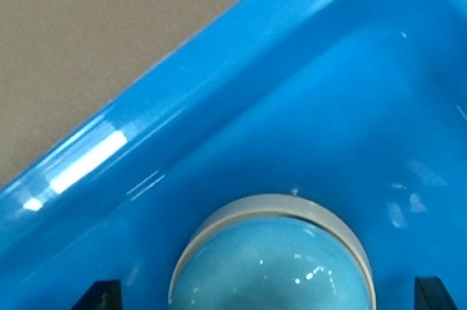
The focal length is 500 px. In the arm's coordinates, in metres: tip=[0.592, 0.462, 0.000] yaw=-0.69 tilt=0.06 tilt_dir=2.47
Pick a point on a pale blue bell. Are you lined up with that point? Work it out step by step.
Pale blue bell: pixel (271, 304)
Where the gripper would land: (268, 287)
Error right in the image: about 0.005 m
Error up in the image: about 0.012 m (measured parallel to the ground, though from here the point appears below the landing spot)
Image right, in the arm's axes = (cos(yaw), sin(yaw)) = (cos(-0.69), sin(-0.69)) = (0.771, -0.637)
Image up, in the arm's axes = (-sin(yaw), cos(yaw)) = (0.637, 0.771)
Move = error right * image right + error up * image up = 0.005 * (0.771, -0.637) + 0.012 * (0.637, 0.771) = (0.011, 0.006) m
New position = tip + move = (0.592, 0.462) + (0.011, 0.006) = (0.603, 0.468) m
Distance to move = sqrt(0.011^2 + 0.006^2) = 0.013 m
Lined up (within 0.02 m)? 0.013 < 0.02, so yes
